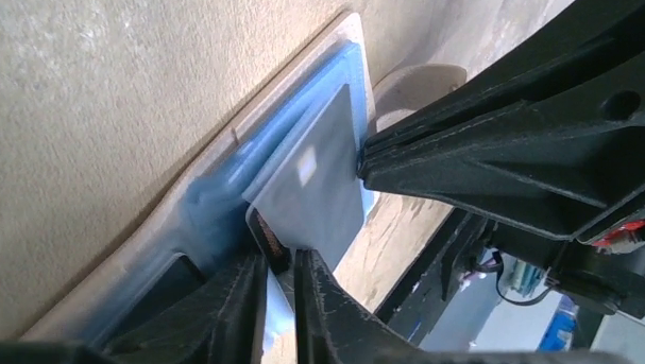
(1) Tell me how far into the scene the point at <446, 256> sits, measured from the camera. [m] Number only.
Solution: 0.392
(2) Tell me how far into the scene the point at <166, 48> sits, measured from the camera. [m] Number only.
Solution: 0.097
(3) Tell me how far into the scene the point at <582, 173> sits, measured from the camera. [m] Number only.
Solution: 0.154
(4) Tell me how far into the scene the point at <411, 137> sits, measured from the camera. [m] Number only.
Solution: 0.160
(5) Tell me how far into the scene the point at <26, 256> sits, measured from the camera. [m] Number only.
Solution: 0.089
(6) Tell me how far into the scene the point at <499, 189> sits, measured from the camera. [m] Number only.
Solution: 0.168
